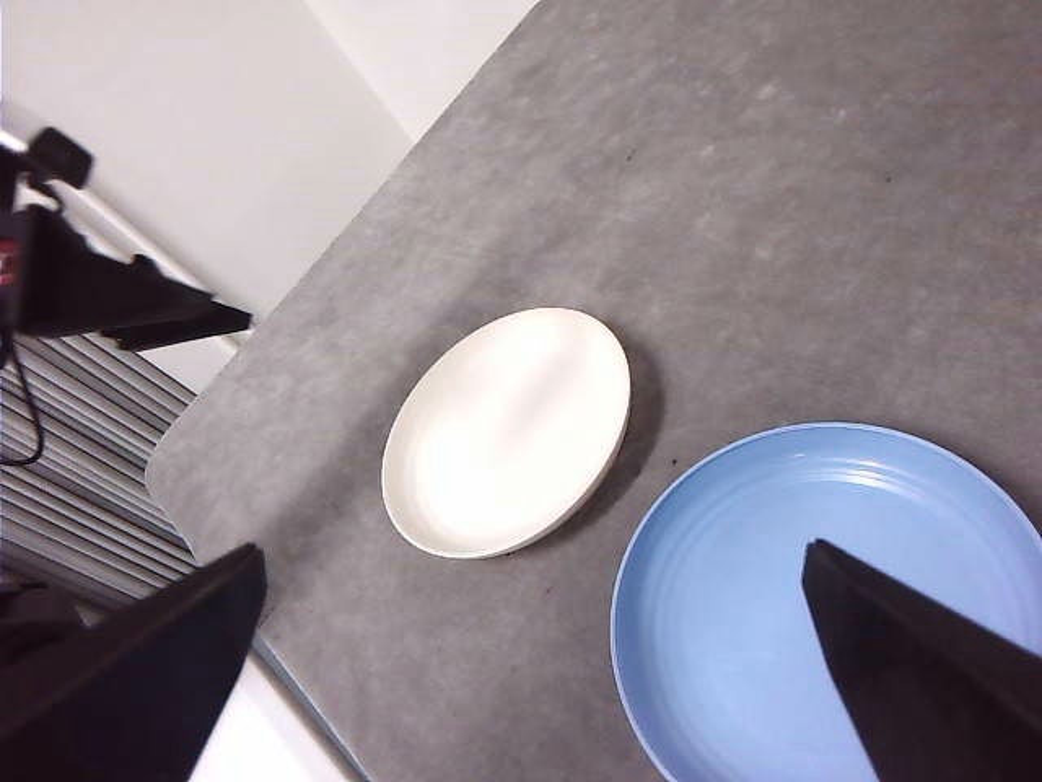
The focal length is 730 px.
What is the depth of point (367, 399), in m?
0.65
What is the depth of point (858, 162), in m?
0.51
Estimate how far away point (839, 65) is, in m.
0.57
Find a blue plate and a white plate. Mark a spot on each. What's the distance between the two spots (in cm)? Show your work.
Blue plate: pixel (741, 587), depth ~ 37.4 cm
White plate: pixel (507, 429), depth ~ 53.1 cm
Offset in the image plane ~ 14.4 cm
Depth offset = 53.1 - 37.4 = 15.7 cm
Total distance = sqrt(offset in the image plane**2 + depth offset**2) = sqrt(14.4**2 + 15.7**2) = 21.3 cm
